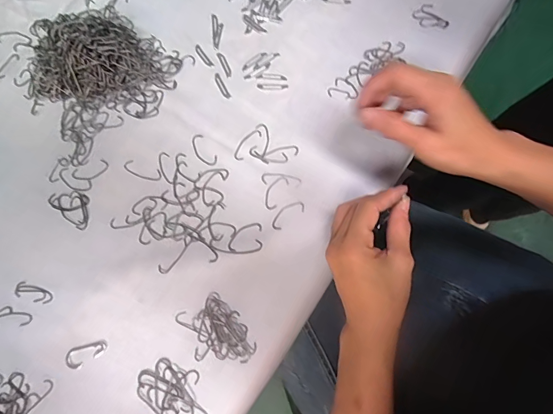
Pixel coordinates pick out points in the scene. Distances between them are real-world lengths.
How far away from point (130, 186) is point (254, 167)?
0.13 metres

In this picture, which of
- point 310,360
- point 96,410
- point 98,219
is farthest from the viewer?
point 310,360

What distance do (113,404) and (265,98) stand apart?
338 millimetres

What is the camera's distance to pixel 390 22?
0.42m

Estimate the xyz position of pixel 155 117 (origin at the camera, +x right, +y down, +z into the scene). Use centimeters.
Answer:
(-13.3, -9.8, 39.6)

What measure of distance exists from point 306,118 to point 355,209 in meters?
0.13

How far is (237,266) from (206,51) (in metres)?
0.25

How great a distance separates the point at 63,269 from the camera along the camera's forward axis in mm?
357

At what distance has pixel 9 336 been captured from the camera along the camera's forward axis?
34.1 cm

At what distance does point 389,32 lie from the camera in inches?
16.45

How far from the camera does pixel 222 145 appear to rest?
388 mm

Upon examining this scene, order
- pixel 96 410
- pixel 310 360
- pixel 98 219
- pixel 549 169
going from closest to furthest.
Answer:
1. pixel 549 169
2. pixel 96 410
3. pixel 98 219
4. pixel 310 360

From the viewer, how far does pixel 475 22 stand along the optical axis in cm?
42.5

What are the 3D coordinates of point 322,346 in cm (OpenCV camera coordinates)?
(5.1, 15.5, 40.3)

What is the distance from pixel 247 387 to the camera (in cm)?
33.1

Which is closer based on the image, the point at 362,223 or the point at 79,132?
the point at 362,223

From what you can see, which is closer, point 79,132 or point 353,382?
point 353,382

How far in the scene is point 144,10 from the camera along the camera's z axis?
42.1 centimetres

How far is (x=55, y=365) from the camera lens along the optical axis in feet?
1.11

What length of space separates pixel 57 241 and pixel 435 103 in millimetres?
369

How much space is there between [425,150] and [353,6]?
0.24m

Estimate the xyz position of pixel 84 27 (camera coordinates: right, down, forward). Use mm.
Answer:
(-197, -185, 370)

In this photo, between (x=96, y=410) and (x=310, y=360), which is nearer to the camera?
(x=96, y=410)
